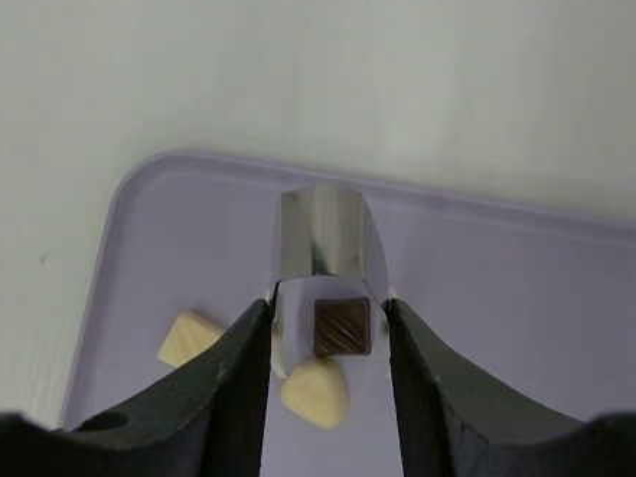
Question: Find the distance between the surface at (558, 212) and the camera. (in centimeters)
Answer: It's roughly 26.2 centimeters from the lens.

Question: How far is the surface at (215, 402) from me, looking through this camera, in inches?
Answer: I'd say 3.4 inches.

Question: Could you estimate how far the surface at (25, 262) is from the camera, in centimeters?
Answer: 29.4 centimeters from the camera.

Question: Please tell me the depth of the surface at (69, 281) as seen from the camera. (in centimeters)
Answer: Somewhere near 29.0 centimeters.

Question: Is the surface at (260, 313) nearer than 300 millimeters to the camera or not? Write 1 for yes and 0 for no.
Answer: 1

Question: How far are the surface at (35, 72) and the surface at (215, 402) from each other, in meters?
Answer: roughly 0.287 meters

